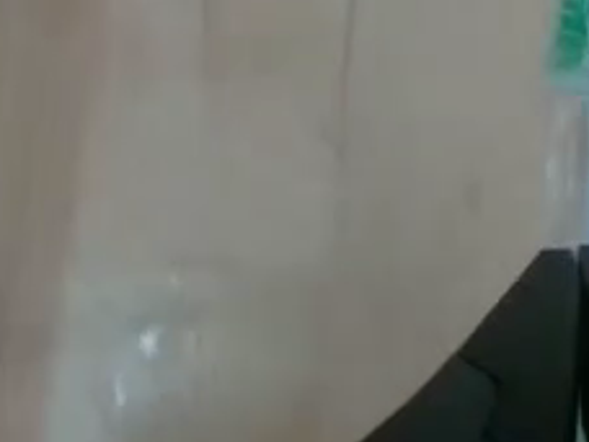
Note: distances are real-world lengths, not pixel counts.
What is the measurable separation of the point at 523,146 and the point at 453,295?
0.030 m

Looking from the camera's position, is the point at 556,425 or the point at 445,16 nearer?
the point at 556,425

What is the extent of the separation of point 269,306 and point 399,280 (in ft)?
0.072

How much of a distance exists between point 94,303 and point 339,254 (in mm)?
41

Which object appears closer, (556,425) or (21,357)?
(556,425)

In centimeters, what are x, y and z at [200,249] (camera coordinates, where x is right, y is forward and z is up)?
(-1.5, 15.2, -0.5)

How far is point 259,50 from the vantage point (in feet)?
0.511

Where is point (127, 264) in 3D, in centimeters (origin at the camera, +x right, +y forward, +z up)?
(-2.7, 15.3, -0.7)

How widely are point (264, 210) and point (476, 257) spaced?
1.48 inches

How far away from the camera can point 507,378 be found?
6.9 cm

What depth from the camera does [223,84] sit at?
0.511ft

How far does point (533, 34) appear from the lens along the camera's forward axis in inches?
5.88

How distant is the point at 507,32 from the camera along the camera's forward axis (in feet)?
0.492

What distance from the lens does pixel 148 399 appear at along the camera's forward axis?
149 millimetres

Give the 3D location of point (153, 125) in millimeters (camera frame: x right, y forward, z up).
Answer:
(-24, 156, 17)

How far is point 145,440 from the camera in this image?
14.8 cm

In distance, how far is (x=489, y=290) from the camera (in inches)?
5.66

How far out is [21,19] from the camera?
162 mm

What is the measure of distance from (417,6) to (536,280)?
7.8 cm

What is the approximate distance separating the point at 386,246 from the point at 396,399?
0.026m
